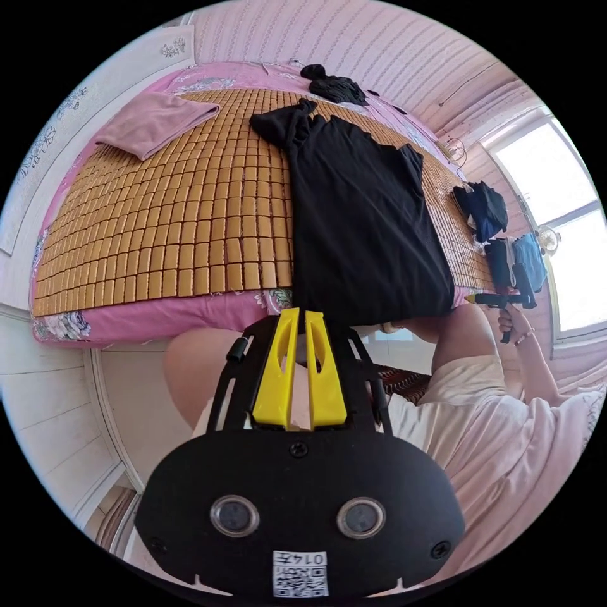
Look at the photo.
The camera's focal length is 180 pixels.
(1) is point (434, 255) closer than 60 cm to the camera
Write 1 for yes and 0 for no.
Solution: 1
